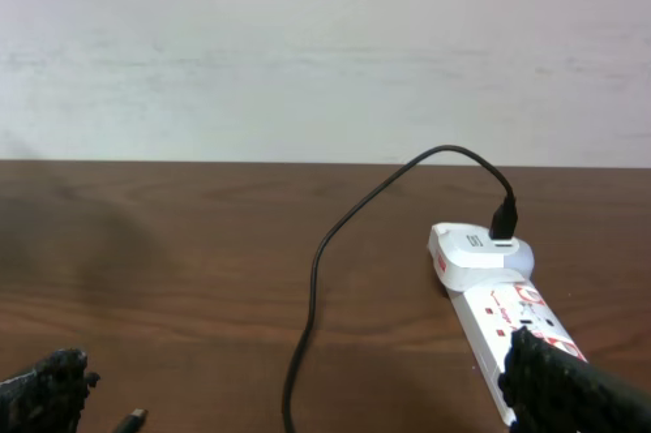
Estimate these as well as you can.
With respect to the gripper tips, the lateral displacement of the black plug at (502, 226) is 17 centimeters right.
Looking down the gripper's axis, the fingertips are behind the black plug at (502, 226) by 22 centimeters.
